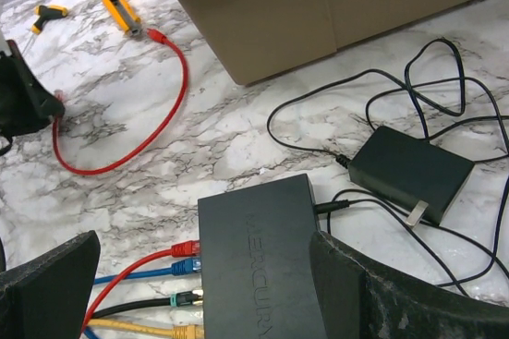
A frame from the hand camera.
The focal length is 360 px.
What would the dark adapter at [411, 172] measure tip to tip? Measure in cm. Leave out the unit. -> 7.2
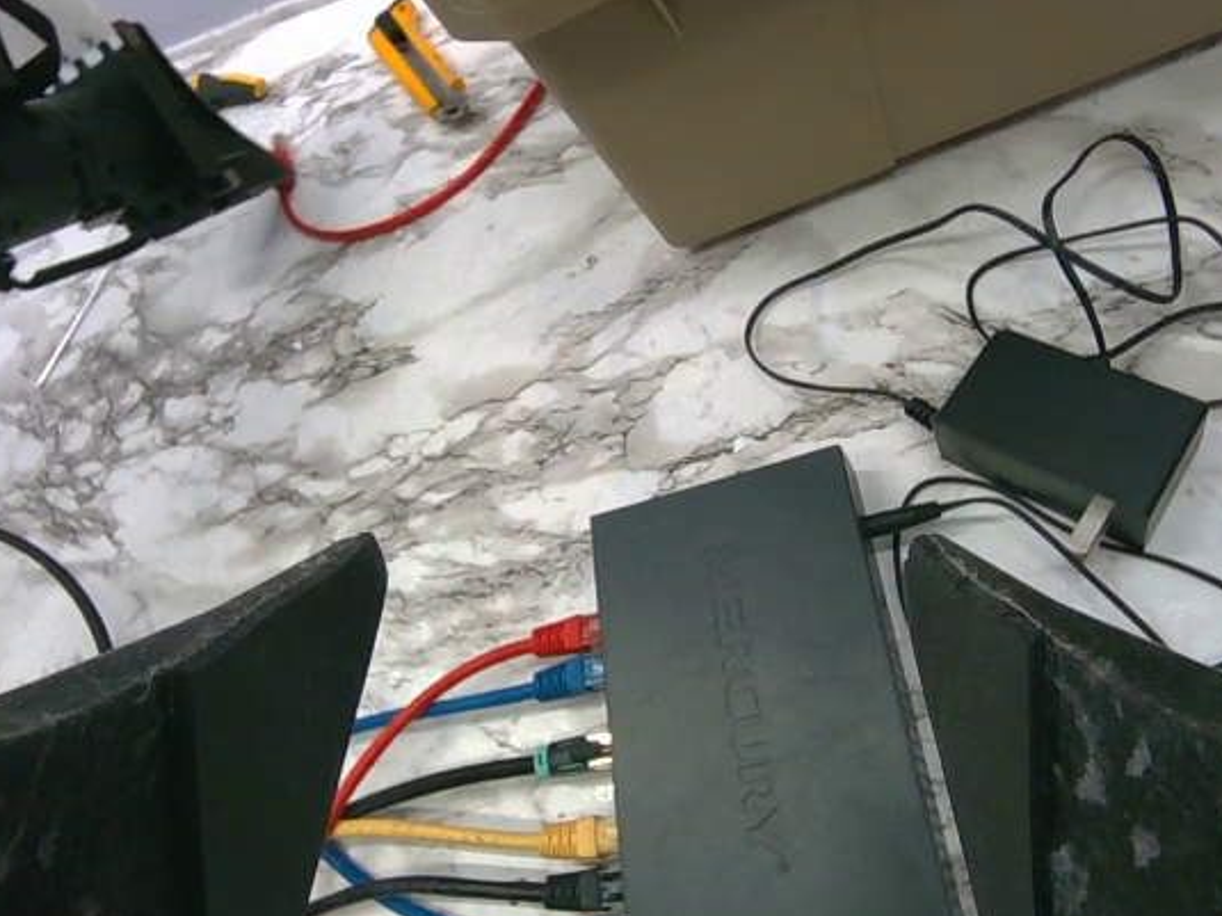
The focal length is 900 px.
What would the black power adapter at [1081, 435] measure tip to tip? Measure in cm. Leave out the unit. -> 7.2
